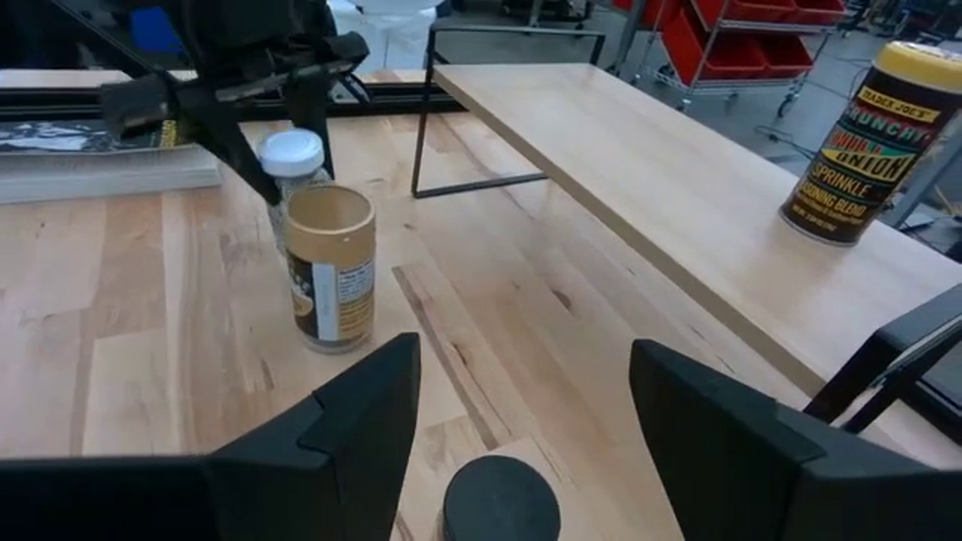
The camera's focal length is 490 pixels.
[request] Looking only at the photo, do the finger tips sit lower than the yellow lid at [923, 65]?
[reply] Yes.
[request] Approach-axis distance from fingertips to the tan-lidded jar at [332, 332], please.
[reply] Something like 213 mm.
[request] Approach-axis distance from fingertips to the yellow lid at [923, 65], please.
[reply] Something like 171 mm.
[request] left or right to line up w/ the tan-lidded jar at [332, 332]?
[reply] That's left.
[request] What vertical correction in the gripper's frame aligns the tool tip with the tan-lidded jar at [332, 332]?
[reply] It's 103 mm down in the gripper's frame.
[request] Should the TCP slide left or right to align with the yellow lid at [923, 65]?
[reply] I'd say right.
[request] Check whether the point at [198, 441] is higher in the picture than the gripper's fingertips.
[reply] No.
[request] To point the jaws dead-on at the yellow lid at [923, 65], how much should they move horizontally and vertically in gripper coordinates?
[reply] It's 210 mm right and 69 mm up in the gripper's frame.
